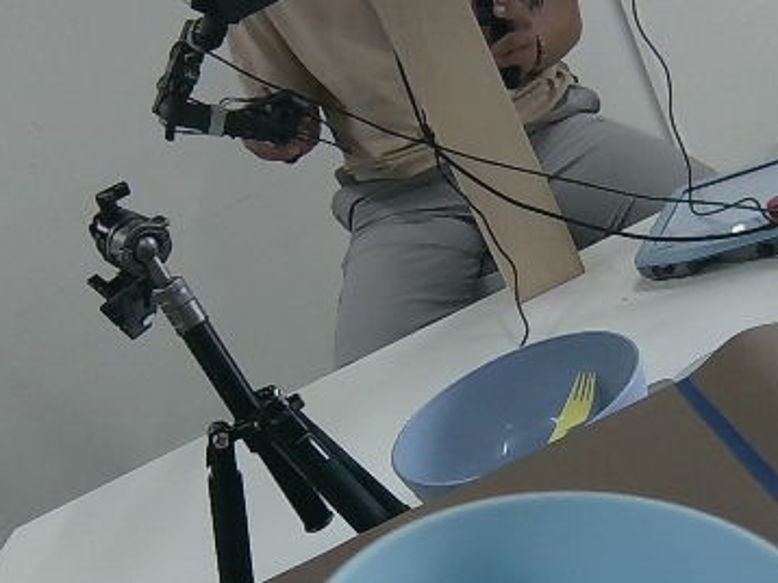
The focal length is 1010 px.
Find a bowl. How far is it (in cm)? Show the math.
Location: (490, 416)
Edge pixels: (392, 465), (634, 346)
Apparent span = √((634 − 392)² + (465 − 346)²) = 270 px
Real span ≈ 19.5 cm
Depth = focal length × real span / apparent span = 1010 × 19.5 / 270 = 72.9 cm
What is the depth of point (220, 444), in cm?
67.2
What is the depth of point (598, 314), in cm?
107.5
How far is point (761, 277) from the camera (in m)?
0.974
